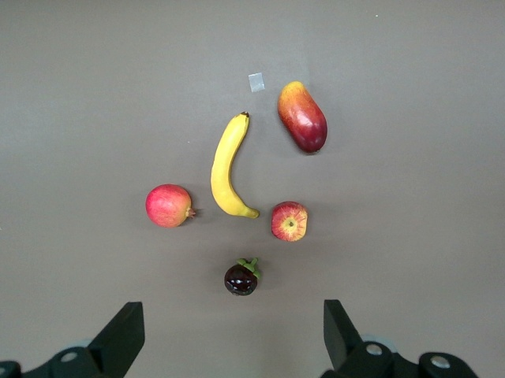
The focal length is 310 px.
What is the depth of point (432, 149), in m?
0.540
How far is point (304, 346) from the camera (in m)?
0.620
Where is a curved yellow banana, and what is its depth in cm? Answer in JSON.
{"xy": [226, 198], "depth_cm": 54.2}
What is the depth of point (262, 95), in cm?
54.0
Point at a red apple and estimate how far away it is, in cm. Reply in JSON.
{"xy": [288, 214], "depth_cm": 51.2}
